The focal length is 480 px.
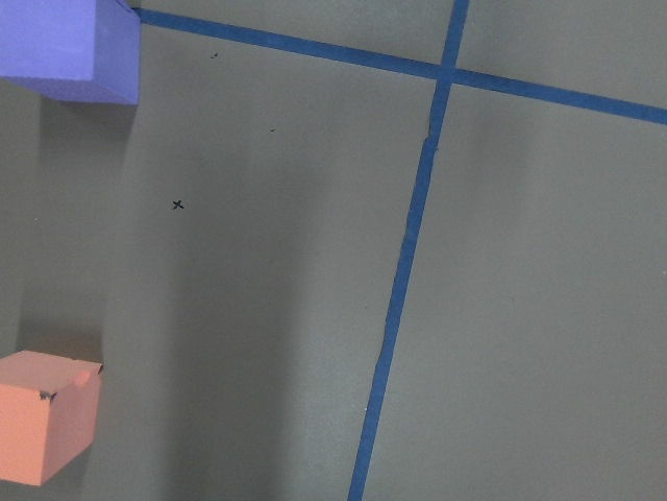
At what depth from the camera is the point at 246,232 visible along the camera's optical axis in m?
0.34

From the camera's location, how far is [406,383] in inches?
13.58

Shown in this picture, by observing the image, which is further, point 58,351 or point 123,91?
point 58,351

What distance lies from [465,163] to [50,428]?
0.32m

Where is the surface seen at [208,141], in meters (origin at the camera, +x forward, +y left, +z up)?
(0.338, 0.088, 0.075)

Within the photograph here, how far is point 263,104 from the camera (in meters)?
0.34

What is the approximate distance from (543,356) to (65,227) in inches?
13.90

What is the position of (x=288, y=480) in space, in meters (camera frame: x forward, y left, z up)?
(0.352, 0.034, -0.169)

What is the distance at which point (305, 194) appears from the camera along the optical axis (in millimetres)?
339

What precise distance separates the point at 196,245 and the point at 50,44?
0.488 ft

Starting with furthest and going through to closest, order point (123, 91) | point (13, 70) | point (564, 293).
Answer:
1. point (564, 293)
2. point (123, 91)
3. point (13, 70)

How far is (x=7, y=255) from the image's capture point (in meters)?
0.35

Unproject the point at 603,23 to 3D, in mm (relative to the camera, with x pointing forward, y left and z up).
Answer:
(326, -183, 153)

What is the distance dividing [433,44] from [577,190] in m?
0.14

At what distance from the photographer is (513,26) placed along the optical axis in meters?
0.33

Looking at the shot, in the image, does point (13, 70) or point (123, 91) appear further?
point (123, 91)

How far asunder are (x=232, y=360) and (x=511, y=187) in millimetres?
232

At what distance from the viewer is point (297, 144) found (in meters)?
0.34

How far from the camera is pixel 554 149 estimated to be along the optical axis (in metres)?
0.33

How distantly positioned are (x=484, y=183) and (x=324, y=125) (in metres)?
0.12

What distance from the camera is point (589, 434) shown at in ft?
1.13

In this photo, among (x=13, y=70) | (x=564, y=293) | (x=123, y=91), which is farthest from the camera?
(x=564, y=293)

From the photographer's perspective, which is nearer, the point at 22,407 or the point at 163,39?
the point at 22,407
